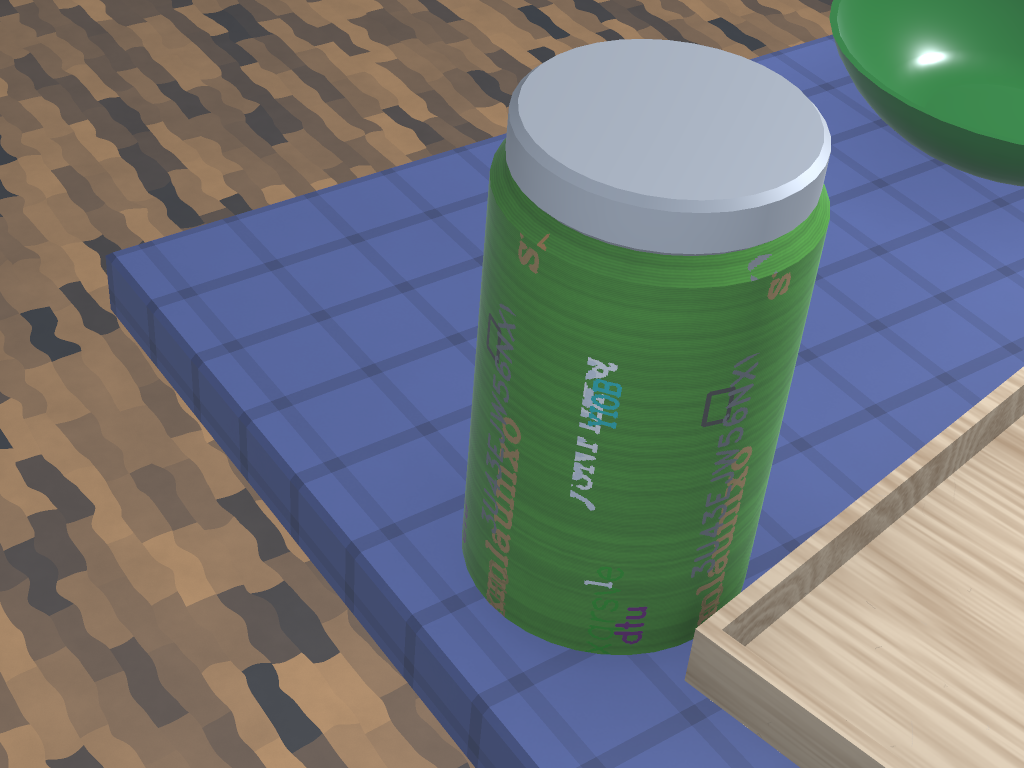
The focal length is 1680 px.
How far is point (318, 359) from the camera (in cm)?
55.0
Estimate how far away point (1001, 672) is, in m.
0.460
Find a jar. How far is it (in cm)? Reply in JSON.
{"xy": [637, 337], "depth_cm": 38.4}
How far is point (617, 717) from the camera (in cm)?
44.5
